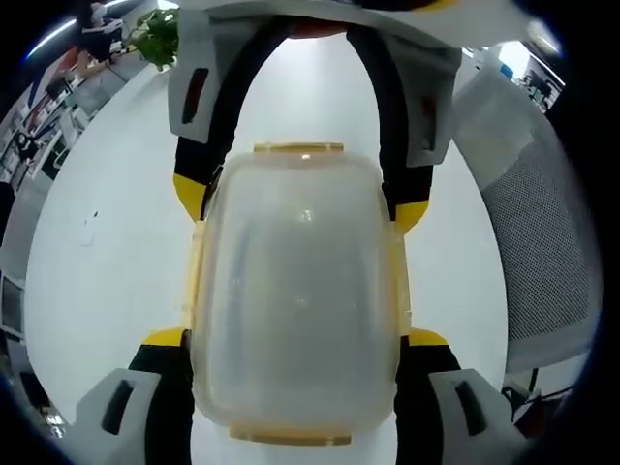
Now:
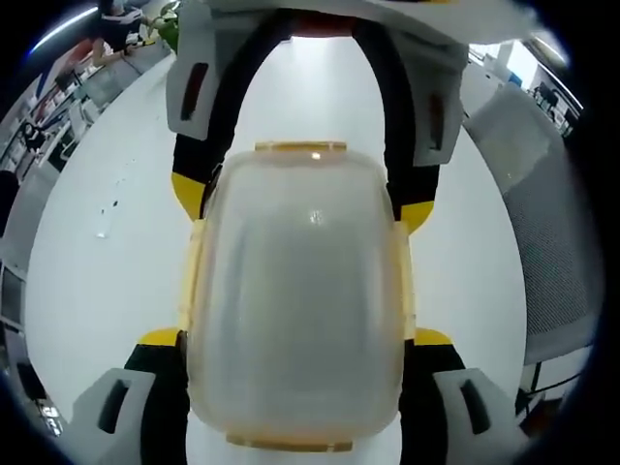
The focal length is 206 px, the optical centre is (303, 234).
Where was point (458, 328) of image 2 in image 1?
hidden
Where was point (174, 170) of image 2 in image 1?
on the gripper
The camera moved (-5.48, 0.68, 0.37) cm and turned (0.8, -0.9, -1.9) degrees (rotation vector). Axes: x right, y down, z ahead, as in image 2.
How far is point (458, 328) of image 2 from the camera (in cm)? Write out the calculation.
Match in image 1: hidden, so can't triangulate
Depth by eye ≈ 13.6 cm
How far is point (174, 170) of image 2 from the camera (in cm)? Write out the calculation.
Match in image 1: it moves with the camera, so can't triangulate
Depth by eye ≈ 8.9 cm
